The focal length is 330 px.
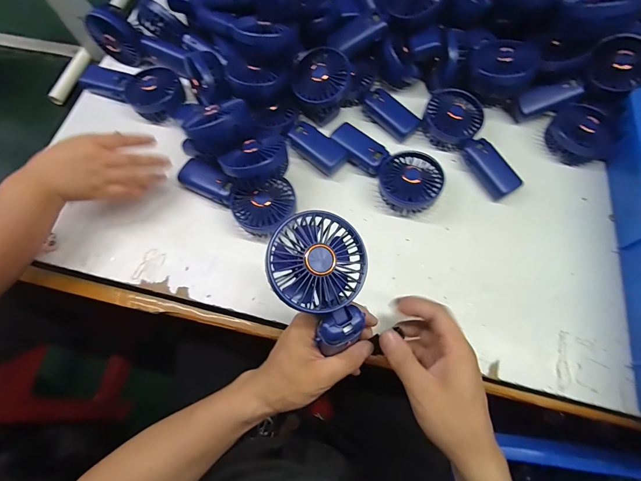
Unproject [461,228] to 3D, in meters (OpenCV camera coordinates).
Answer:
(0.201, -0.017, 0.476)

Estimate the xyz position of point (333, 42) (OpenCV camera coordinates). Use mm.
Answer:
(19, -301, 505)

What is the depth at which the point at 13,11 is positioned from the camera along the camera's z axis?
32.51 inches

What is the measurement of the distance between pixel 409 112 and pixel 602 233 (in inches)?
12.73

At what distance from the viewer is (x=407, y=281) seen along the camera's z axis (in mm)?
445

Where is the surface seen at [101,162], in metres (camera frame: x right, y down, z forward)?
(-0.268, -0.095, 0.406)

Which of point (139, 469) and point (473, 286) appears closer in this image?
point (139, 469)

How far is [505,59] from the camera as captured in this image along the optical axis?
467mm

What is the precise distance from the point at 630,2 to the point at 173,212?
0.637 meters

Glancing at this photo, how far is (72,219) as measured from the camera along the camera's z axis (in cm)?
49.0

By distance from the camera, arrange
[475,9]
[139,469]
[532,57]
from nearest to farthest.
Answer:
[139,469]
[532,57]
[475,9]

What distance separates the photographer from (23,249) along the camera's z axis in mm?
411

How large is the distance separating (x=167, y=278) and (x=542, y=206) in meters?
0.540

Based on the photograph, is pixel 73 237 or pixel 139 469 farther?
pixel 73 237

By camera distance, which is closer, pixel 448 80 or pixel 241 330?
pixel 241 330

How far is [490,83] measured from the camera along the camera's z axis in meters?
0.488

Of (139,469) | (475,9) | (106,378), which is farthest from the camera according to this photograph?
(106,378)

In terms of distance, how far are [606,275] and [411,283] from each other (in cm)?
26.2

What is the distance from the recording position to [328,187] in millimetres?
496

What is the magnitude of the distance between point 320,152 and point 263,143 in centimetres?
9.5

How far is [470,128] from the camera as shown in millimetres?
491

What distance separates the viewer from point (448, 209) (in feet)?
1.603

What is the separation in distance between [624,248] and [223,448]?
544 millimetres
